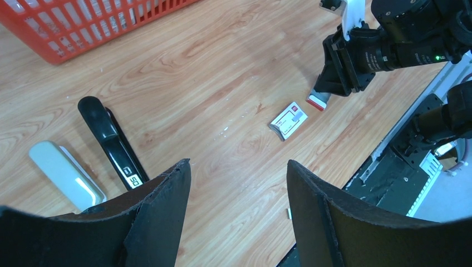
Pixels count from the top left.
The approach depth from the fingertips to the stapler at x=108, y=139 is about 0.11 meters.
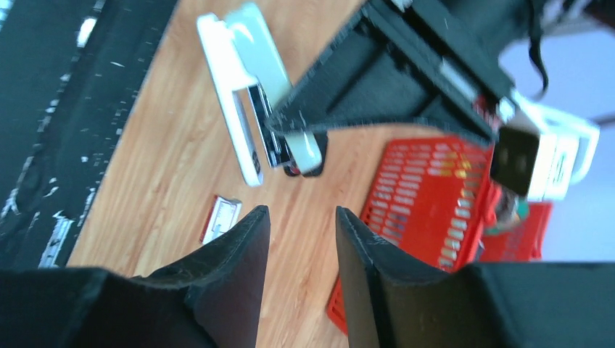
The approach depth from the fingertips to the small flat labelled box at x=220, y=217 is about 0.14 meters.
